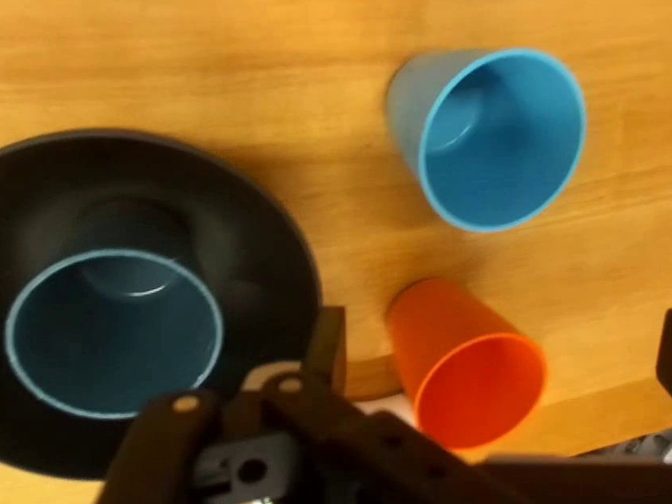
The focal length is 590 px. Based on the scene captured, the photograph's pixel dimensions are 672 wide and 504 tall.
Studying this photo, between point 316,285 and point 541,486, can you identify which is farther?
point 316,285

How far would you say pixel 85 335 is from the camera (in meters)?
0.28

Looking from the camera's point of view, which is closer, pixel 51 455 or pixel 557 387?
pixel 51 455

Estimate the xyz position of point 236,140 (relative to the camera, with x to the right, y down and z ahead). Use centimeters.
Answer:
(-4.9, -5.6, 30.2)

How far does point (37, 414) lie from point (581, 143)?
27.9 cm

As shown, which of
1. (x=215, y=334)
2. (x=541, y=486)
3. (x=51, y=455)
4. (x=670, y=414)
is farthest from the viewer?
(x=670, y=414)

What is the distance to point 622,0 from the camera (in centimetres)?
31.4

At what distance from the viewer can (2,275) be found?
28.6cm

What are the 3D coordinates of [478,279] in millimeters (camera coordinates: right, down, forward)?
(92, 18, 373)

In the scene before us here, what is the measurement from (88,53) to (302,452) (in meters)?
0.23

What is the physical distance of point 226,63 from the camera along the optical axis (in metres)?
0.28

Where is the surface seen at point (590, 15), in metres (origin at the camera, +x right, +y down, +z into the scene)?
(0.140, -0.130, 0.313)

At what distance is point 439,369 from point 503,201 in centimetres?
13.7

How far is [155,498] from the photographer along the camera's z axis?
0.09m

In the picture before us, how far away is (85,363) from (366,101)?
18.2 centimetres

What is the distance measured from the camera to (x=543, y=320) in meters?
0.40

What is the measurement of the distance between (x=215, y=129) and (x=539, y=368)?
0.21 m

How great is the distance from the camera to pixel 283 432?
0.359 feet

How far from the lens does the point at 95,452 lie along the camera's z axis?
29.4 centimetres

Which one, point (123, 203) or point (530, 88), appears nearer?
point (530, 88)

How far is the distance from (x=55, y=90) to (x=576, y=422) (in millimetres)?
422

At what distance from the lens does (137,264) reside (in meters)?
0.31

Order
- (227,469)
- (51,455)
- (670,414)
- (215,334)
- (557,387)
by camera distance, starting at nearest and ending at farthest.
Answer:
(227,469) → (215,334) → (51,455) → (557,387) → (670,414)
